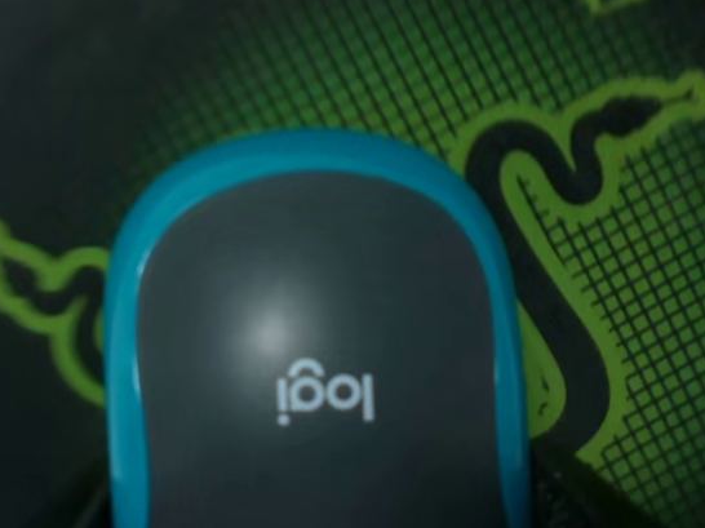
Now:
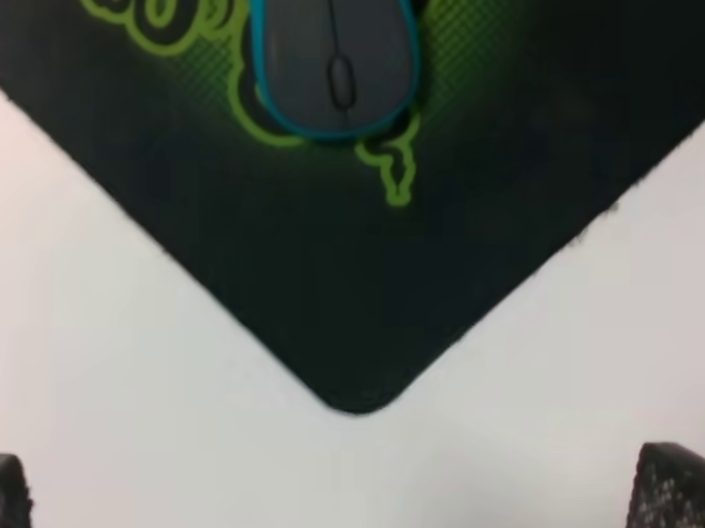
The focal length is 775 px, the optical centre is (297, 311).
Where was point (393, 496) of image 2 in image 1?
out of view
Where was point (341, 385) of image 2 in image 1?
out of view
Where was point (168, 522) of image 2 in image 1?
out of view
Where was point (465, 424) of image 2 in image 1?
out of view
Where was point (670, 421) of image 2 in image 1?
out of view
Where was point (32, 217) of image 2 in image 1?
out of view
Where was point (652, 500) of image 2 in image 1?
on the gripper
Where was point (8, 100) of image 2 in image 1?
out of view
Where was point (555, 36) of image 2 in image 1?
out of view
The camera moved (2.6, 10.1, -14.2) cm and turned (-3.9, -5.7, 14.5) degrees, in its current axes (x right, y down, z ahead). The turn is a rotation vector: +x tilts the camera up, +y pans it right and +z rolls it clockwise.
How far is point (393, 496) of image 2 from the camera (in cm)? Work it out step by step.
Same point in image 1: out of view, so can't triangulate
Depth by eye ~ 31.3 cm
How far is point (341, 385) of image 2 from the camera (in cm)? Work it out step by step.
Same point in image 1: out of view, so can't triangulate
Depth by eye ~ 30.2 cm
